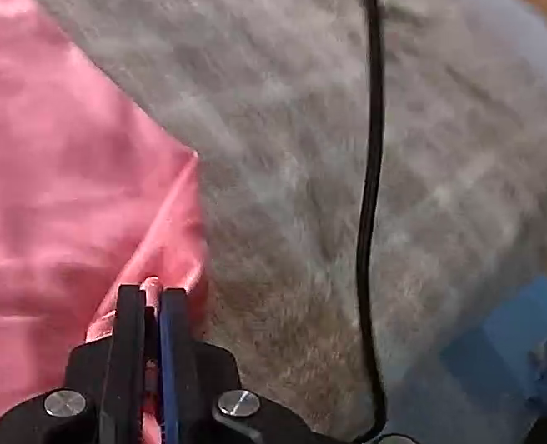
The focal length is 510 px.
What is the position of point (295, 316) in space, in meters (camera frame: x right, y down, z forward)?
(0.008, 0.030, 0.166)

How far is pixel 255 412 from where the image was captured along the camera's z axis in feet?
0.265

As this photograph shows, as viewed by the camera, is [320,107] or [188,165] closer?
[188,165]

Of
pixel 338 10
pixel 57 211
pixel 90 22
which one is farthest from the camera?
pixel 338 10

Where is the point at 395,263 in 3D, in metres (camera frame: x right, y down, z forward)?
(0.051, 0.017, 0.207)

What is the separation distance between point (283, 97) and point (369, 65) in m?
0.090

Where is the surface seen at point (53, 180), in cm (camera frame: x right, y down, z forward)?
(-6.7, -1.2, 14.6)

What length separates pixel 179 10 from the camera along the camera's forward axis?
23.6 centimetres

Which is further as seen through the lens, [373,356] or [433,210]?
[433,210]

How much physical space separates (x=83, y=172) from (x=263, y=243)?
6.5 cm

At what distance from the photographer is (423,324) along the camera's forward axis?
19.7cm

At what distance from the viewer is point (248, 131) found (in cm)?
20.7

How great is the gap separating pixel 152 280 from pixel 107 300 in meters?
0.014

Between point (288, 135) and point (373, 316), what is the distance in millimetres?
84

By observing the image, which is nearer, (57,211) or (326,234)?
(57,211)

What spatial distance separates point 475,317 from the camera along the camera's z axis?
0.756 feet

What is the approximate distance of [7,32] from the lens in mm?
167

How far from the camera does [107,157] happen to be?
161 millimetres

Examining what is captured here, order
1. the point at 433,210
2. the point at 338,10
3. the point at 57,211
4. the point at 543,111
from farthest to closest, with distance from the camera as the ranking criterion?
the point at 543,111 → the point at 338,10 → the point at 433,210 → the point at 57,211

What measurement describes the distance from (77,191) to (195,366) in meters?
0.081

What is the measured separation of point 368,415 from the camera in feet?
0.531

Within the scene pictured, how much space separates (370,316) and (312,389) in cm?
4.1

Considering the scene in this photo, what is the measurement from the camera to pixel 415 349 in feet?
0.619
